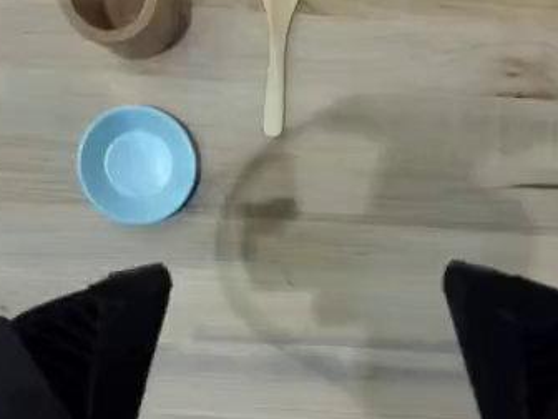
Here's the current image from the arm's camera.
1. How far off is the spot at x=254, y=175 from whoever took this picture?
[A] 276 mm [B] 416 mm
B
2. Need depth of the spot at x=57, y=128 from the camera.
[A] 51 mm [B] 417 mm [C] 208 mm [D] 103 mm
B
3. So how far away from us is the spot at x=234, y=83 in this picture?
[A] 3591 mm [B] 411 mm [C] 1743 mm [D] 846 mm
B
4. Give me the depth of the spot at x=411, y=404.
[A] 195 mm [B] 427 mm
B
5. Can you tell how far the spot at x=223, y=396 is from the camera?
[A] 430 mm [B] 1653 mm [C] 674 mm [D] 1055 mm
A
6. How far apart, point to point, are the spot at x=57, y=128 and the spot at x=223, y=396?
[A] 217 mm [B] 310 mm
A
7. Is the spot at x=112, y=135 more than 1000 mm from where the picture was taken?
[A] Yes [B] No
B
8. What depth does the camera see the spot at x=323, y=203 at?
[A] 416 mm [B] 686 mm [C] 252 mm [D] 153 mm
A
